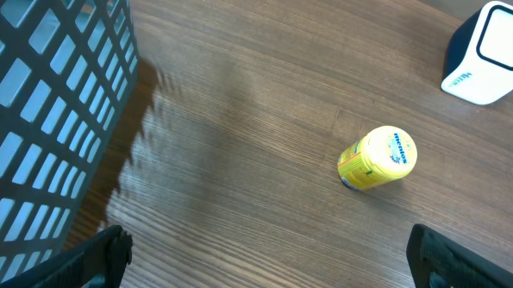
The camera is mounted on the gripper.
The range from the camera to the yellow container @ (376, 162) is 28.3 centimeters.
To line the gripper up with the yellow container, it needs to move 11.0 centimeters right.
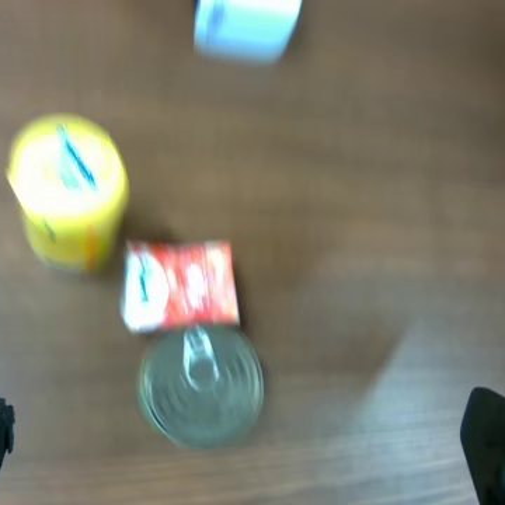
The range from the camera to the red-and-white packet is 29.1 centimeters.
To line the gripper up with the red-and-white packet, it needs to move 3.4 centimeters left.
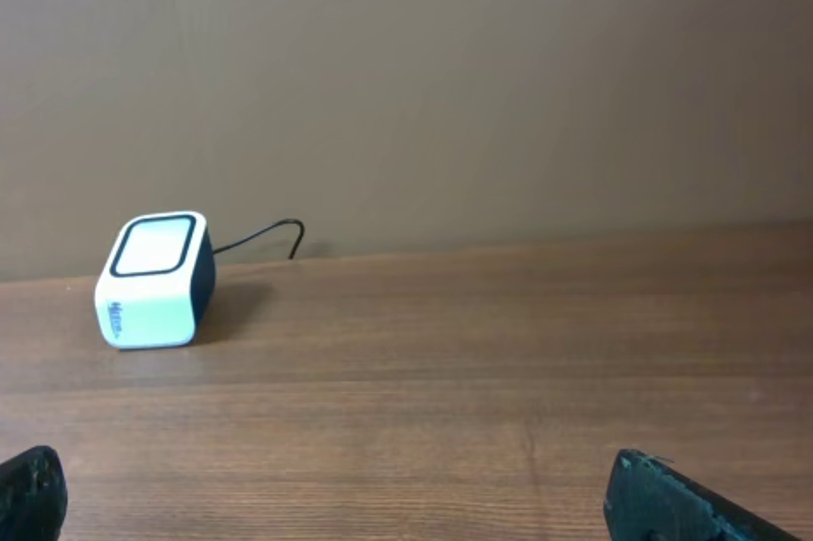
The range from the camera to the white box-shaped scanner is 48.8 centimeters.
To line the gripper up with the white box-shaped scanner, it needs to move 16.0 centimeters left.
